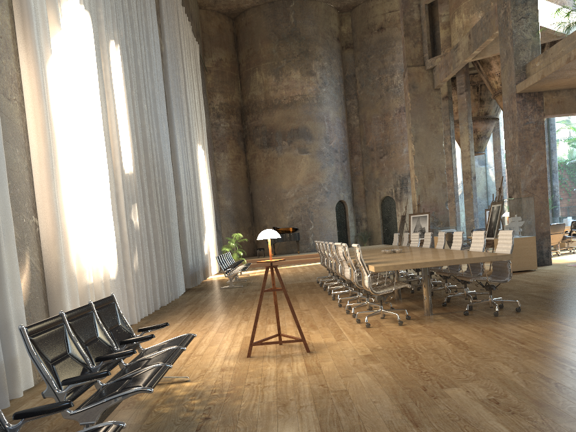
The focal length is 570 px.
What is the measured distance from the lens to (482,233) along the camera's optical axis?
7942 mm

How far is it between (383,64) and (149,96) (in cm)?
1746

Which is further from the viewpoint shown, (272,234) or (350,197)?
(350,197)

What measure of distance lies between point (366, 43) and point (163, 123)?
1689 cm

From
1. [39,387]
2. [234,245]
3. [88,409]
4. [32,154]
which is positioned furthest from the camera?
[234,245]

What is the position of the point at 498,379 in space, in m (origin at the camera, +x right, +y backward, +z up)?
(1.56, -4.11, -1.21)

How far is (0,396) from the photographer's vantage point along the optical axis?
4229mm

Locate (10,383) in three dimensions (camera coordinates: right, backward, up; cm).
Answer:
(-226, -452, -136)

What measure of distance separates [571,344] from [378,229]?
2236 cm

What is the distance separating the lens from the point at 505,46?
13.3 meters

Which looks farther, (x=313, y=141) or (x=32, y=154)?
(x=313, y=141)

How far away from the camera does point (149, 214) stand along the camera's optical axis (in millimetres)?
10113

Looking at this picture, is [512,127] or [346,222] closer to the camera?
[512,127]

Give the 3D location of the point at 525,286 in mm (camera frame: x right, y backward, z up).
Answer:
(3984, -9439, -1175)

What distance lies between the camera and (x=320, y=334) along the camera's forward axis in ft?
21.9

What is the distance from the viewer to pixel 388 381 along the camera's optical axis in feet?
14.2

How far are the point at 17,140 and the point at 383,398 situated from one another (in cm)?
425

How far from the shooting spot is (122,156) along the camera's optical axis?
350 inches

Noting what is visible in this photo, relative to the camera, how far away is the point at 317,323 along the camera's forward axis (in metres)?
7.51

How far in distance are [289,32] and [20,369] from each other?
934 inches

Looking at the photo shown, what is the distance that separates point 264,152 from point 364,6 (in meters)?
8.17

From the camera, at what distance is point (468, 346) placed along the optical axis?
5299mm

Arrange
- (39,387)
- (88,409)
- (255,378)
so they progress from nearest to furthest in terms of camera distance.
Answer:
(88,409) < (255,378) < (39,387)
